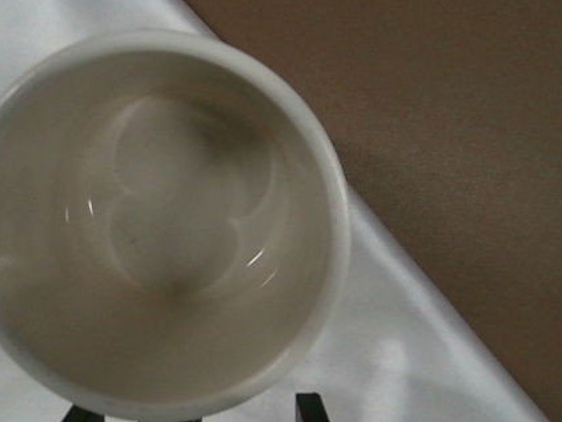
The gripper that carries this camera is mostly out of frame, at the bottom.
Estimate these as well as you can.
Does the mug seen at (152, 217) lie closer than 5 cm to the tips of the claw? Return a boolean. False
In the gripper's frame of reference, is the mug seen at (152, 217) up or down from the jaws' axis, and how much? Up 5.9 cm
